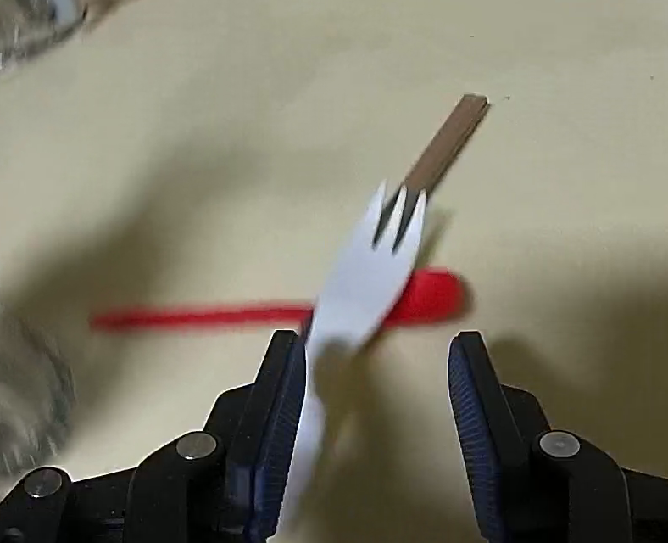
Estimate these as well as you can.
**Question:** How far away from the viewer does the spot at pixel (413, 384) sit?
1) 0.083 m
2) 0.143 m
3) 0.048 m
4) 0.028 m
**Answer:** 2

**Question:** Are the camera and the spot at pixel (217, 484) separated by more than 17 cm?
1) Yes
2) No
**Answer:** 2

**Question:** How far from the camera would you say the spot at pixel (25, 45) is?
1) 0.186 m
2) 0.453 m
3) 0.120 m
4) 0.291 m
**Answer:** 2

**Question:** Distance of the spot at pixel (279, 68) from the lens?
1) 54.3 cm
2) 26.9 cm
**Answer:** 2

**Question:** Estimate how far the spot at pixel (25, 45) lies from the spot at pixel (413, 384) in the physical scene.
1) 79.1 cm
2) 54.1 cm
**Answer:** 2

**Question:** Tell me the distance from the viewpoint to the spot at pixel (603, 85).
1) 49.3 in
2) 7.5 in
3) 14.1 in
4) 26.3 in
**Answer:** 2

